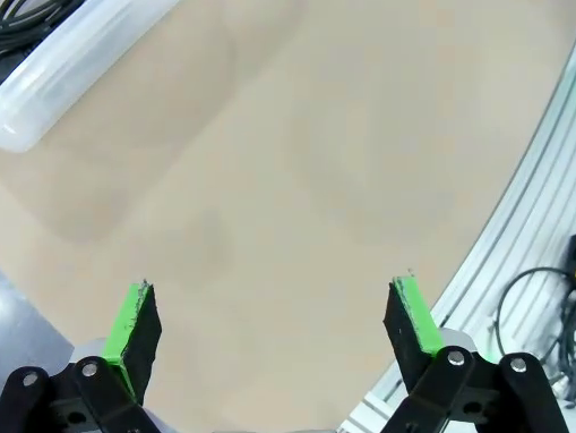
Which sits in front relative to the camera, the bare tan table at (x=341, y=141) or pixel (x=437, y=358)? Pixel (x=437, y=358).
Depth estimate for pixel (x=572, y=315), please. [inches] A rough figure will do. 21 in.
What's the camera depth reading for pixel (x=407, y=100)? [inches] A rough figure will do. 15 in.
Which sits in front relative to the camera, pixel (x=524, y=363) or pixel (x=294, y=234)? Pixel (x=524, y=363).
camera to pixel (x=276, y=124) distance pls
[inches] A rough figure will do. 14 in.
Can you estimate how far pixel (x=524, y=363) is from the bare tan table at (x=341, y=141)? [inches] A rough figure will do. 12 in.
From where this photo was taken, how far away is pixel (x=367, y=198)? [inches] A rough figure will do. 14 in.
